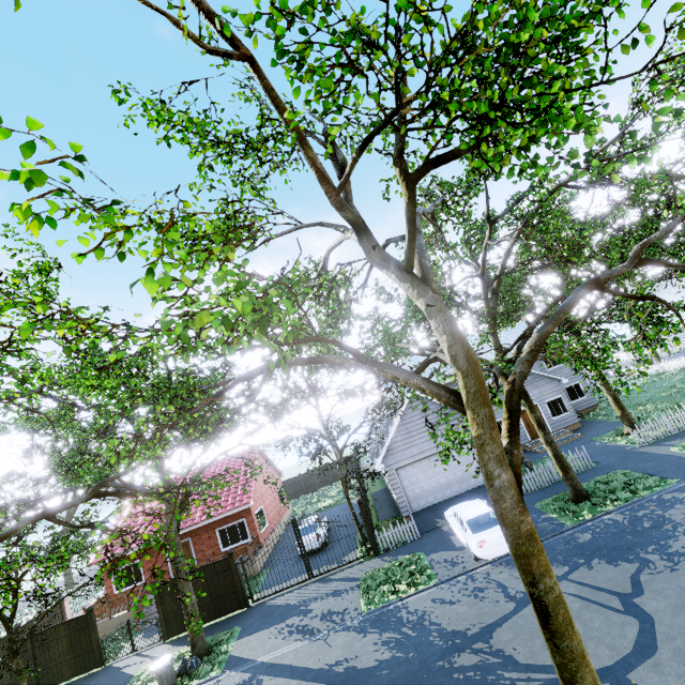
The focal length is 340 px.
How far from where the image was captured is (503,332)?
1255 inches

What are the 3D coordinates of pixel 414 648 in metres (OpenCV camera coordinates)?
(2.07, 8.78, 9.84)

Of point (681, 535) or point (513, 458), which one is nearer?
point (513, 458)

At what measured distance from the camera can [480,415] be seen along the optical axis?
16.6ft

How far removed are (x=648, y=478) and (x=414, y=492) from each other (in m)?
10.2

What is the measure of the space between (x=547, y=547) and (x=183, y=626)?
16.4 meters

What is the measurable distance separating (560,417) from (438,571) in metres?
16.4

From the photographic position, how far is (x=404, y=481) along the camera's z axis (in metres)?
19.0

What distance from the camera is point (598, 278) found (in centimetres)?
607

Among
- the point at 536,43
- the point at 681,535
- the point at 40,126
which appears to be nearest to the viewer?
the point at 40,126

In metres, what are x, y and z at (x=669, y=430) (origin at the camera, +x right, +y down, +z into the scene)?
(16.92, 4.57, 17.72)

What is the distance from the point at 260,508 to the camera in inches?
949

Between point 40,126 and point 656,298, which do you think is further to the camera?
point 656,298

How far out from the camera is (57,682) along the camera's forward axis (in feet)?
51.6

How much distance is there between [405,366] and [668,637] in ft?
81.5

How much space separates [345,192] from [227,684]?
1564 cm

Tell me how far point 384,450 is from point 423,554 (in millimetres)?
5386

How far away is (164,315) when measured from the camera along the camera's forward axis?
12.5 ft

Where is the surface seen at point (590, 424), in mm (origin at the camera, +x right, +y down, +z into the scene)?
(17408, 5752, 24062)

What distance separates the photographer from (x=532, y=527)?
15.6ft

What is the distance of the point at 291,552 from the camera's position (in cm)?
2120

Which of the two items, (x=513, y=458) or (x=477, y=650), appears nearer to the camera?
(x=513, y=458)

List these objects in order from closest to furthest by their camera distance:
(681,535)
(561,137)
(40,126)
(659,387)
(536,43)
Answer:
(40,126) < (536,43) < (561,137) < (681,535) < (659,387)
